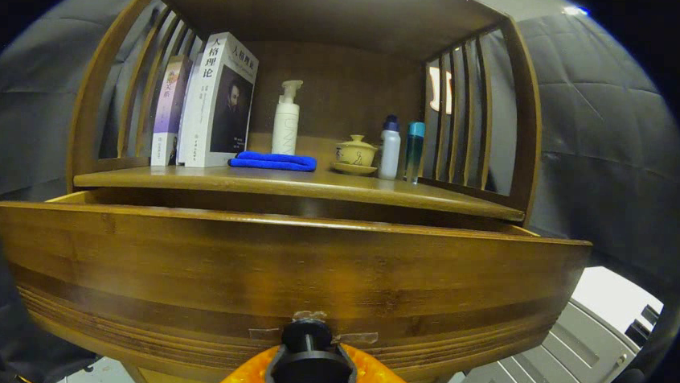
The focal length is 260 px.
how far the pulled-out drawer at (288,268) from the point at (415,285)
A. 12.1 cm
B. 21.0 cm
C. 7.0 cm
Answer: C. 7.0 cm
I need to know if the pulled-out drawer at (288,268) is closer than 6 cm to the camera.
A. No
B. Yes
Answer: A. No
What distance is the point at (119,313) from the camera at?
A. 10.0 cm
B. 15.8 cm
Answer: A. 10.0 cm
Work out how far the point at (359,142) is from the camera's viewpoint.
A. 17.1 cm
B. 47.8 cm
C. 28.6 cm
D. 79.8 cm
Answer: B. 47.8 cm
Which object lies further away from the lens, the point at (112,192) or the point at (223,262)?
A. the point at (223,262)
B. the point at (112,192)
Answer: B. the point at (112,192)
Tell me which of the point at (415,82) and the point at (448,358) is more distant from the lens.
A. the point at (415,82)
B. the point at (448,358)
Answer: A. the point at (415,82)
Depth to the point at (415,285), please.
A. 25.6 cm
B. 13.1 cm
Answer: B. 13.1 cm
